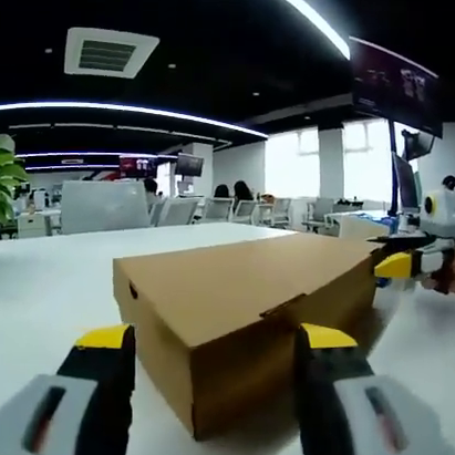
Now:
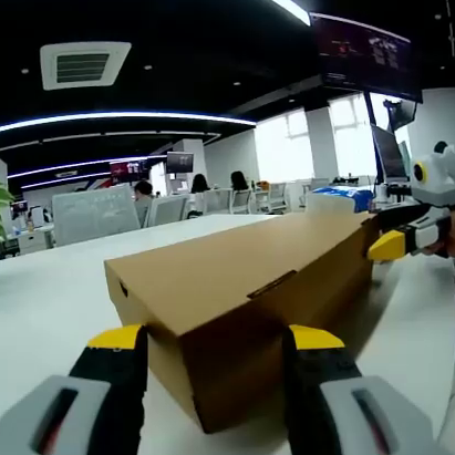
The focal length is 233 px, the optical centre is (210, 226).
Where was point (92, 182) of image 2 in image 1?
[97, 173]
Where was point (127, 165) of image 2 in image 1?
[137, 161]
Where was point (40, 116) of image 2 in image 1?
[56, 99]
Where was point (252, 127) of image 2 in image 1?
[264, 140]
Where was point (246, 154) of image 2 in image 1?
[254, 165]
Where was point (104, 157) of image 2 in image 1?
[114, 150]
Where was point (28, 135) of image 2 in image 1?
[41, 117]
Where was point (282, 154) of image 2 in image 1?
[290, 169]
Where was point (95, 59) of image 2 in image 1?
[121, 49]
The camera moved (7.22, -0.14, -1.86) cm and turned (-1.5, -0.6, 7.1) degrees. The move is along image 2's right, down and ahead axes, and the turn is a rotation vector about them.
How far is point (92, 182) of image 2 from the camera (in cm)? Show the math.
Match in image 1: (97, 173)
Lens distortion: too large to triangulate
Depth ≈ 537.6 cm
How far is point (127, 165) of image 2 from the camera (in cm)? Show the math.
Match in image 1: (137, 161)
Lens distortion: too large to triangulate
Depth ≈ 345.7 cm
